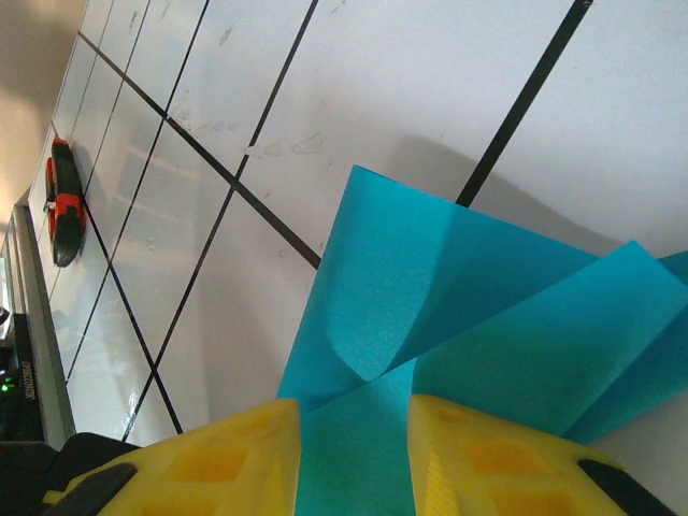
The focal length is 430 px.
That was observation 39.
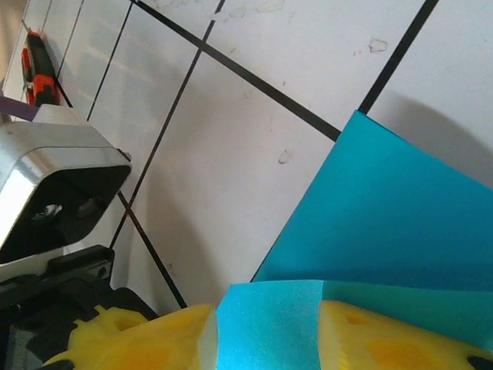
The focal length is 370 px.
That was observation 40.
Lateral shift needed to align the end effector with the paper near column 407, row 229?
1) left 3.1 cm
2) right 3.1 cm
2) right 3.1 cm
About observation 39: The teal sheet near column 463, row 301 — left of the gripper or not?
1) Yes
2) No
2) No
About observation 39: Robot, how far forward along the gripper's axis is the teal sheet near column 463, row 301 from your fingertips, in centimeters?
0.7 cm
